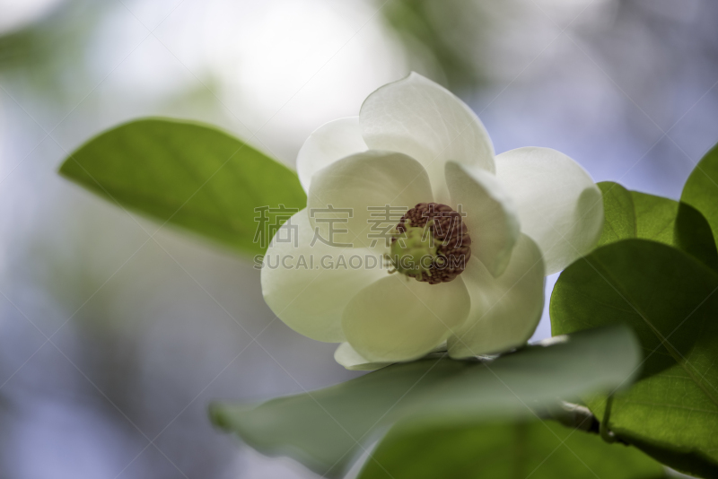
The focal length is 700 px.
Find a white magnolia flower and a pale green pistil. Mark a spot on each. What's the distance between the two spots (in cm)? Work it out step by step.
White magnolia flower: pixel (420, 181), depth ~ 16.3 cm
Pale green pistil: pixel (414, 251), depth ~ 16.3 cm
Offset across the image ~ 1.6 cm
Depth offset = 16.3 - 16.3 = 0.0 cm
Total distance = sqrt(offset across the image**2 + depth offset**2) = sqrt(1.6**2 + 0.0**2) = 1.6 cm
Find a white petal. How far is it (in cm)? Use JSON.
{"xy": [425, 128], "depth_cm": 15.3}
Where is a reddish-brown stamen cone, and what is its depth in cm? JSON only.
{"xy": [443, 239], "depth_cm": 16.1}
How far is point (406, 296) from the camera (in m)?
0.161
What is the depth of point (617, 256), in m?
0.131
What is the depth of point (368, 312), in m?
0.157
